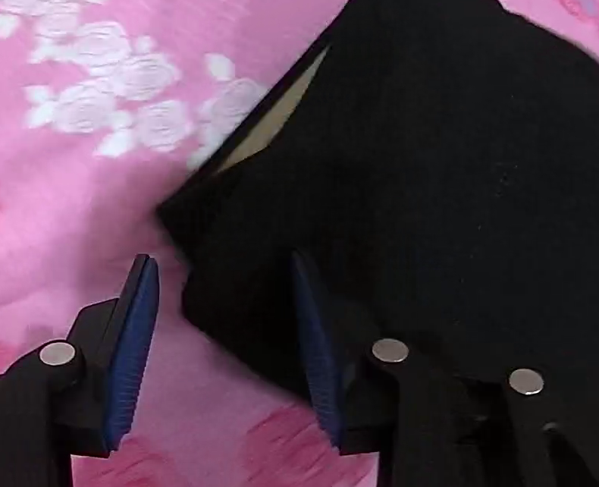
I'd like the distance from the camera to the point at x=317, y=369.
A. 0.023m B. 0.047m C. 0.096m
C. 0.096m
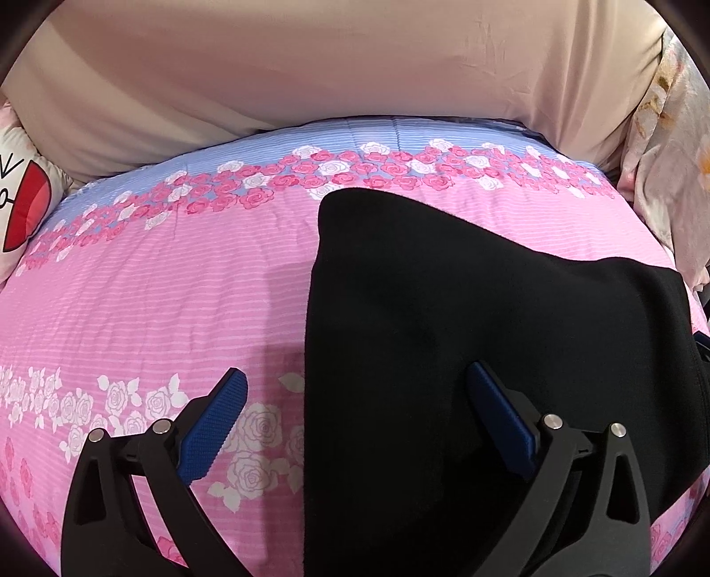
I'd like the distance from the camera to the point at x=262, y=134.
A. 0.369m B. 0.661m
A. 0.369m
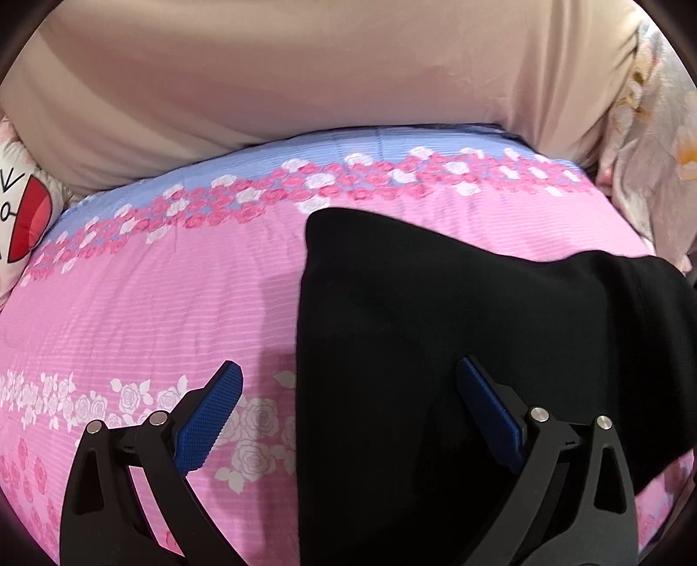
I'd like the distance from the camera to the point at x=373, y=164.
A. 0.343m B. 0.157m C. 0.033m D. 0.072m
A. 0.343m
